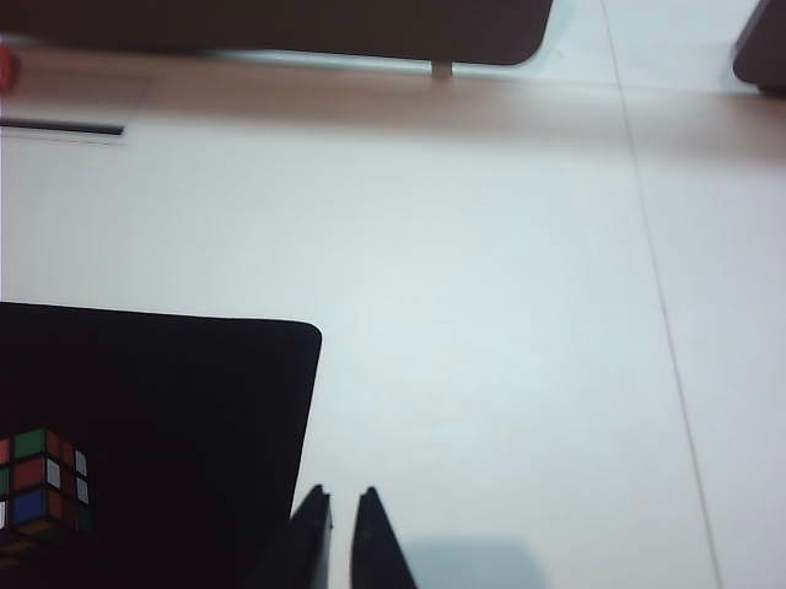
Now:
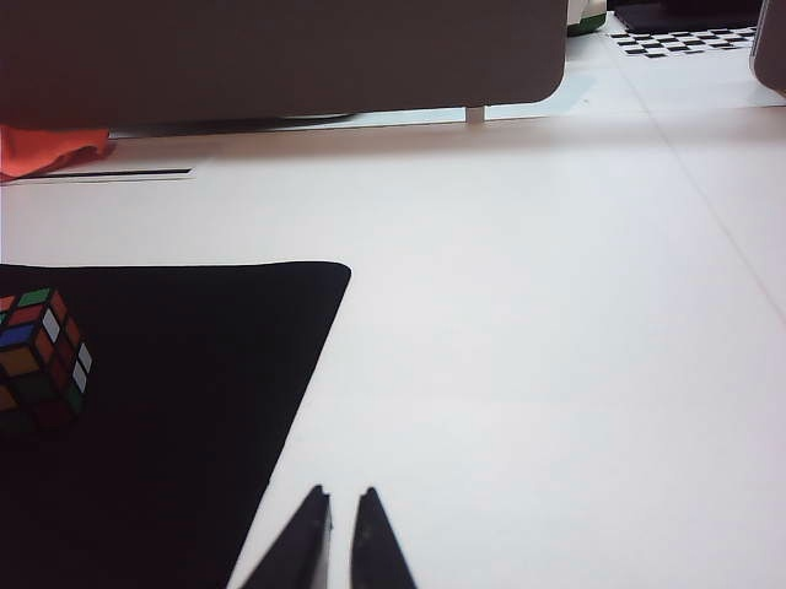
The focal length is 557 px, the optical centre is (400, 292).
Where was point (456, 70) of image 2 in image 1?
[426, 27]
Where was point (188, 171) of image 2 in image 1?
[118, 132]
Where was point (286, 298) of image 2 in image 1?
[262, 377]
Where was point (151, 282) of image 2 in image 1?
[117, 340]
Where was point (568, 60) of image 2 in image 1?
out of view
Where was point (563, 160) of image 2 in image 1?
[529, 166]
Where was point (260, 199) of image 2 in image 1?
[213, 199]
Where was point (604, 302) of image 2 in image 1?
[552, 400]
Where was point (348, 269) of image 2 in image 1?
[318, 331]
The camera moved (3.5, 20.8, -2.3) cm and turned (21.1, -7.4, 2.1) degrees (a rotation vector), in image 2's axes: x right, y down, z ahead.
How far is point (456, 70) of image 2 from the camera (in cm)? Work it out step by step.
Match in image 1: (426, 27)
Lens distortion: small
Corrected for the turn = (426, 27) rotated by (-21.1, 7.4, -2.1) degrees = (488, 246)
Parallax in y = 246 - 70 = 176 px
Pixels from centre = 246 - 292 = -46 px
Depth = (focal length × move down - pixels from centre × move ahead) / parallax = (557 × 20.8 - (-46) × (-2.3)) / 176 = (11585.6 - 105.8) / 176 = 11479.8 / 176 = 65.2 cm
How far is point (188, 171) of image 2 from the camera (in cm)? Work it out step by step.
Match in image 1: (118, 132)
Lens distortion: small
Corrected for the turn = (118, 132) rotated by (-21.1, 7.4, -2.1) degrees = (209, 353)
Parallax in y = 353 - 171 = 182 px
Pixels from centre = 353 - 292 = 61 px
Depth = (focal length × move down - pixels from centre × move ahead) / parallax = (557 × 20.8 - 61 × (-2.3)) / 182 = (11585.6 - (-140.3)) / 182 = 11725.9 / 182 = 64.4 cm
